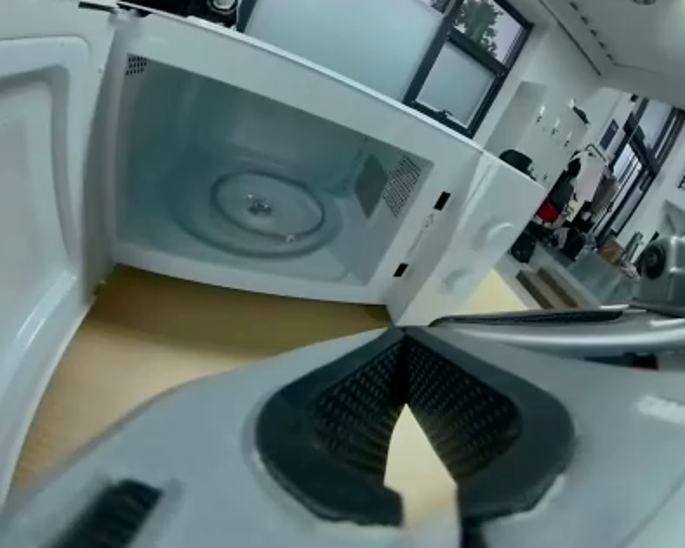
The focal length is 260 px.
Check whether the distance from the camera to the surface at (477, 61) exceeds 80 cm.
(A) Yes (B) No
(A)
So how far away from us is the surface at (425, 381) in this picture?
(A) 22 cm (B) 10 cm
(B)
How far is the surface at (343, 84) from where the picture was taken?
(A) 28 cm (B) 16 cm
(B)
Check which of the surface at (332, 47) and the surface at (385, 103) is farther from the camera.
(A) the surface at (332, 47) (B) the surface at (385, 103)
(A)
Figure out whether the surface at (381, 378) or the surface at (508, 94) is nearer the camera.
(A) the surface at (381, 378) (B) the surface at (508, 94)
(A)
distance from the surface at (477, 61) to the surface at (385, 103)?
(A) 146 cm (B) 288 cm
(B)
